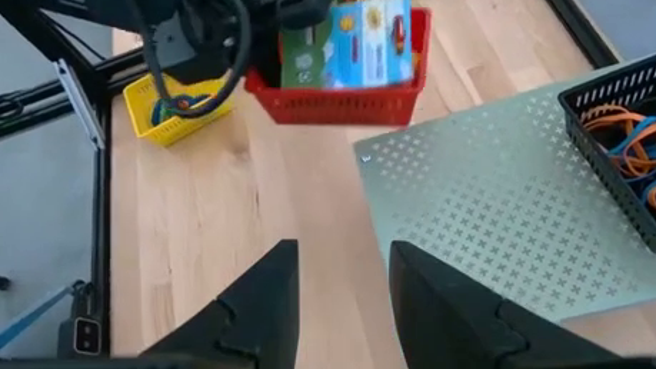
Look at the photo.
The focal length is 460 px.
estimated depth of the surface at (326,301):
559 millimeters.
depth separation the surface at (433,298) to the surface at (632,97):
346 millimeters.
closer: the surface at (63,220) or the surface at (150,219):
The surface at (150,219).
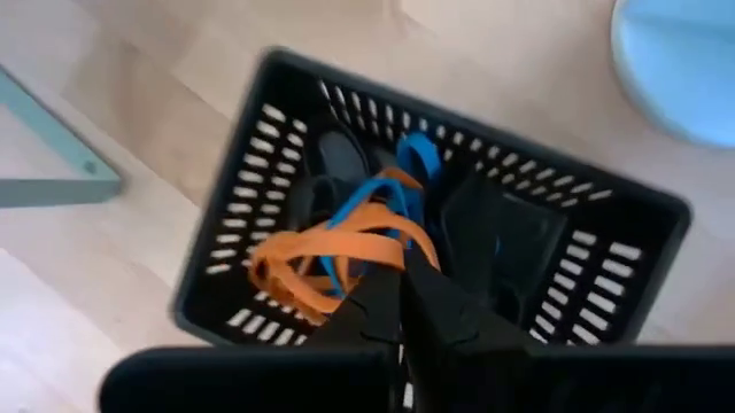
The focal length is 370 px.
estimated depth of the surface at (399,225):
135 millimeters.
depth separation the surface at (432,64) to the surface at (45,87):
28 millimeters.
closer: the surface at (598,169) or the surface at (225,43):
The surface at (598,169).
